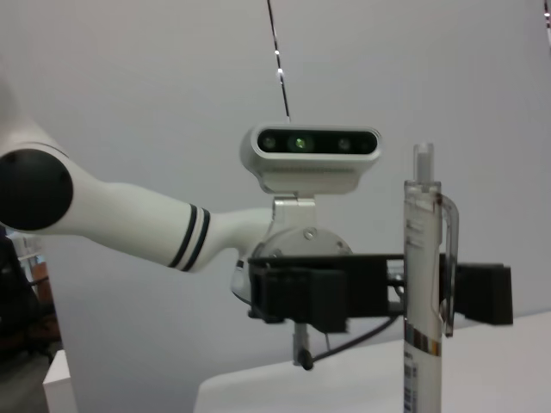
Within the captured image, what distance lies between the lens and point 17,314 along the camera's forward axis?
3.410 metres

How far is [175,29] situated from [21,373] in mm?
3216

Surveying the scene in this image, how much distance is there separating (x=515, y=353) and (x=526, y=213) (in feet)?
0.734

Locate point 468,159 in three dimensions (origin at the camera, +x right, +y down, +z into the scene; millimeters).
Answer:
(279, -72, 781)

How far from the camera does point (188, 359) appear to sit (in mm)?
765

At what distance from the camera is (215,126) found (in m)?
0.747

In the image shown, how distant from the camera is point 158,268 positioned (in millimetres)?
750

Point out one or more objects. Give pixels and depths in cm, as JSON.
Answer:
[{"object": "pen", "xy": [426, 284], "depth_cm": 31.0}]

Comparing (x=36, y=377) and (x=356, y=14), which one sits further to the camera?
(x=36, y=377)

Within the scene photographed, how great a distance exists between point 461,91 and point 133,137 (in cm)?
48.0

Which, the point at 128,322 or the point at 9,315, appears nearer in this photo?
the point at 128,322

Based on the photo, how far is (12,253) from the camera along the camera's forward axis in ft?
11.130

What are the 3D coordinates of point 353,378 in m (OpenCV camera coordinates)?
(0.094, 0.221, 0.678)

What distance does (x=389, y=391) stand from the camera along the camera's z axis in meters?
0.621

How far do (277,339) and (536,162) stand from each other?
0.467 metres

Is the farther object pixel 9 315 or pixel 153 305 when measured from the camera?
pixel 9 315

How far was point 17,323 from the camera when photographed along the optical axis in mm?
3415

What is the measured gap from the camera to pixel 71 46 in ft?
2.383
